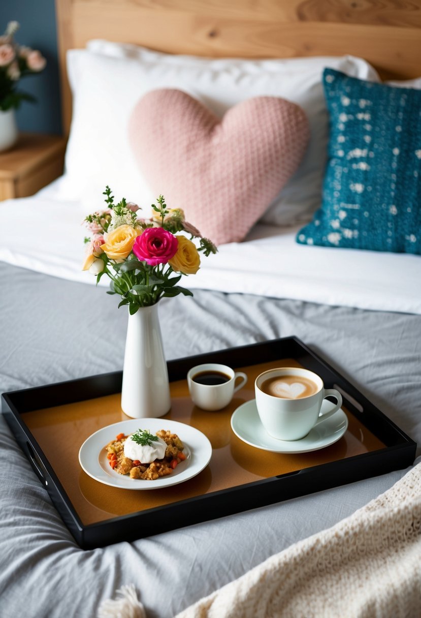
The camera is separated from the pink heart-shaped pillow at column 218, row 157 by 210.8 centimetres.
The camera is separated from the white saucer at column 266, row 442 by 143.0 centimetres.
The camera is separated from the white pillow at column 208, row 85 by 229.1 centimetres.
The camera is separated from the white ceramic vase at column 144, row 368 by 147.8 centimetres.
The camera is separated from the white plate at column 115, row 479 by 134.5 centimetres.
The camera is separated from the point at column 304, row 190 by 223.2 centimetres.
